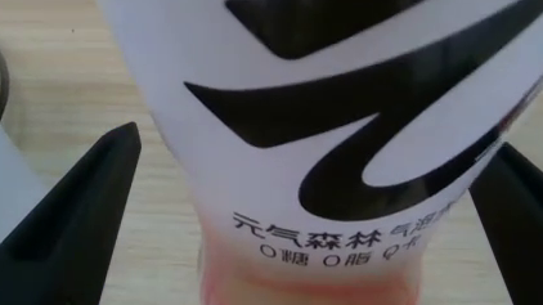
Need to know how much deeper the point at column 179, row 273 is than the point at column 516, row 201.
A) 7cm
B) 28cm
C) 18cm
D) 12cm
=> A)
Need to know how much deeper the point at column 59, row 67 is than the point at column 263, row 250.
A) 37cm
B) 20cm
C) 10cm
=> B)
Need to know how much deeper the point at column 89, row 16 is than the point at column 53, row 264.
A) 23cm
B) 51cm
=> A)
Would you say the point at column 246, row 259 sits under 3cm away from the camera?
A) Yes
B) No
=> B)
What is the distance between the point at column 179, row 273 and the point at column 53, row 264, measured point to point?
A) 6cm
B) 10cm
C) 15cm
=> B)
